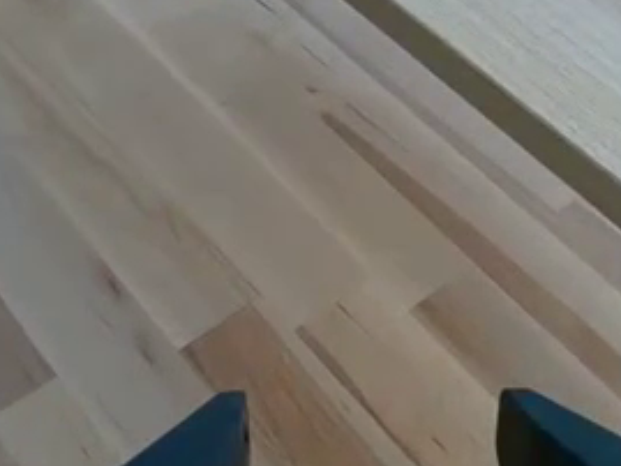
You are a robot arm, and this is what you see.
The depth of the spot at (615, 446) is 3in.
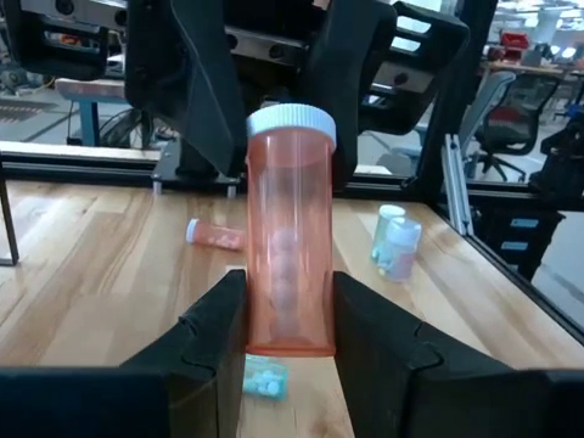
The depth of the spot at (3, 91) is 167in.
